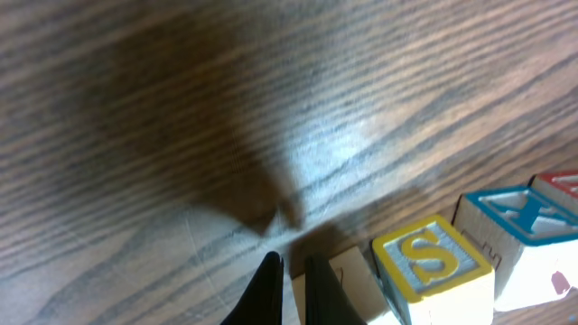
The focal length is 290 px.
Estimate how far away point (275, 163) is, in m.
0.09
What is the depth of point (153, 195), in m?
0.09
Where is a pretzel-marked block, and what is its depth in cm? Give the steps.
Position in the image: (520, 228)
Edge pixels: (508, 188), (532, 304)
Size in the image = √((532 - 508)² + (304 - 188)²) = 118 px
Actual size ≈ 4.1 cm
Depth = focal length × actual size / size in the image = 290 × 4.1 / 118 = 10.1 cm
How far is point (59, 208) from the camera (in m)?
0.09
